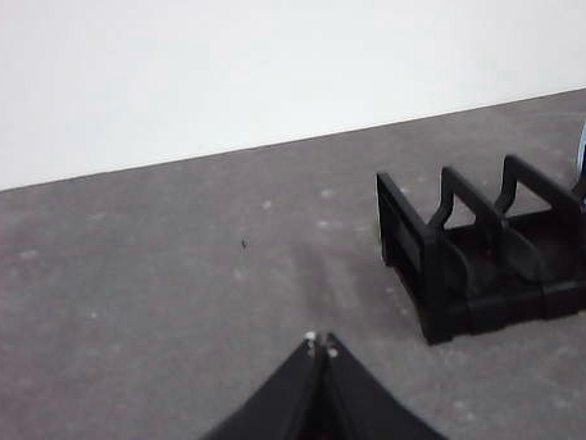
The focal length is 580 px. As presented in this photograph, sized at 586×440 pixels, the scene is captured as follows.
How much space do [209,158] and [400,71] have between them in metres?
0.285

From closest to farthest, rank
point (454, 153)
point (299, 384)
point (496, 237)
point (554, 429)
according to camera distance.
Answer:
point (299, 384), point (554, 429), point (496, 237), point (454, 153)

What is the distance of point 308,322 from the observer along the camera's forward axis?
0.419m

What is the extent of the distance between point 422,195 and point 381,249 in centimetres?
11.4

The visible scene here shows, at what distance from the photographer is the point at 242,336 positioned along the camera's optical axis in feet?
1.362

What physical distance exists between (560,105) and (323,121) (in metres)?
0.320

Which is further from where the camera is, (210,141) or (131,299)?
(210,141)

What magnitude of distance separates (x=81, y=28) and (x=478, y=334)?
0.598m

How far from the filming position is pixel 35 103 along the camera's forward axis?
753mm

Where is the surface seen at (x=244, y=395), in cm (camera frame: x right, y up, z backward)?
(-3.0, -10.9, -35.9)

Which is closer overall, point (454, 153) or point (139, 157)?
point (454, 153)

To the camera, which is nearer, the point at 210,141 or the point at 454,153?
the point at 454,153

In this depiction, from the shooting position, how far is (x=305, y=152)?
2.484 ft

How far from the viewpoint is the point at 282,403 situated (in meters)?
0.096

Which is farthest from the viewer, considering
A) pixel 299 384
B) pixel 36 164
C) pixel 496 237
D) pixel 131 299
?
pixel 36 164

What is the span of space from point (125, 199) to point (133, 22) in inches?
8.67

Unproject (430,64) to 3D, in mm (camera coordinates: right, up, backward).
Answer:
(188, 213, -797)

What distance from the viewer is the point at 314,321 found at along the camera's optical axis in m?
0.419

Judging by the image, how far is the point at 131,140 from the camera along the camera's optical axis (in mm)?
787

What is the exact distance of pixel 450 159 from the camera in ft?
2.164

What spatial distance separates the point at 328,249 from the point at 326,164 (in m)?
0.211

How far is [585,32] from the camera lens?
80.4 cm

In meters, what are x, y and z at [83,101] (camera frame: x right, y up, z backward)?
(-0.264, 0.149, -0.760)
